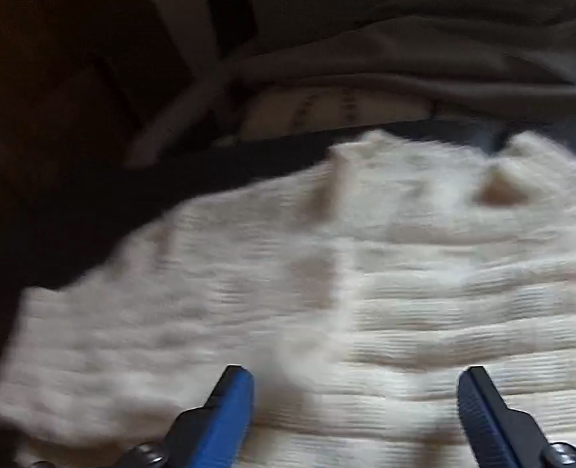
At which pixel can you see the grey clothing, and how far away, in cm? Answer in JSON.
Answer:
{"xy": [453, 67], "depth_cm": 46.7}

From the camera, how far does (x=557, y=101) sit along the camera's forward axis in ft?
1.216

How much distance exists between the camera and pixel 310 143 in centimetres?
32.0

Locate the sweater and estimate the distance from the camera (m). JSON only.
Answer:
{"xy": [486, 304], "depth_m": 0.150}

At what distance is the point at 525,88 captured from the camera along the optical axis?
1.307ft

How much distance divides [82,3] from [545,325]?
53.84 inches

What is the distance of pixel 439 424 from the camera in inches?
4.90

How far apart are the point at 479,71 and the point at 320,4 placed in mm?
420

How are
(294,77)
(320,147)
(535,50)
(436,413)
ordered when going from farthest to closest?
1. (294,77)
2. (535,50)
3. (320,147)
4. (436,413)

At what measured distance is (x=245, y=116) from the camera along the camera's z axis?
0.660 metres

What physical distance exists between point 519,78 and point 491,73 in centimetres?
3.8

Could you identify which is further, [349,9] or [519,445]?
[349,9]

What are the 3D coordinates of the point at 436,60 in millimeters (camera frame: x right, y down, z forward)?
(191, -238, 486)

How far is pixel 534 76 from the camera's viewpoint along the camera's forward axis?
0.398 m

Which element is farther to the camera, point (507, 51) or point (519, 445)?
point (507, 51)

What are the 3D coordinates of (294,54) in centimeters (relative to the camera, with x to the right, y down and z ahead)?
(0.4, -31.5, 66.7)

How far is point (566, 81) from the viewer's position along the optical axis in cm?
37.5

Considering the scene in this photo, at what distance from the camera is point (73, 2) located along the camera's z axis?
0.963 metres

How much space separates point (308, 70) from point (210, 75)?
0.901ft
